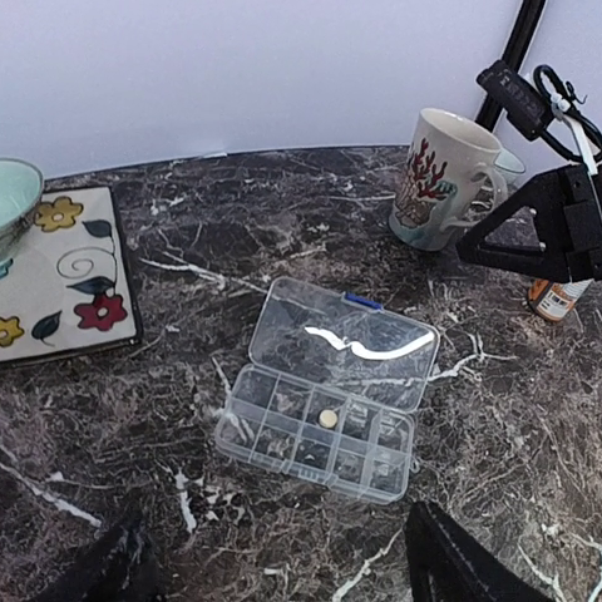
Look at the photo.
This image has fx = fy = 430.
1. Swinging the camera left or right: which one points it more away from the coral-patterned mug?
left
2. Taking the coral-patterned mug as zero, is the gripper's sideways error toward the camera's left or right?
left
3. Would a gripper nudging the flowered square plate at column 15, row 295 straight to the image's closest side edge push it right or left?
left
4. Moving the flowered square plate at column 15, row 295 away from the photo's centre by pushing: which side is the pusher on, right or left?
right
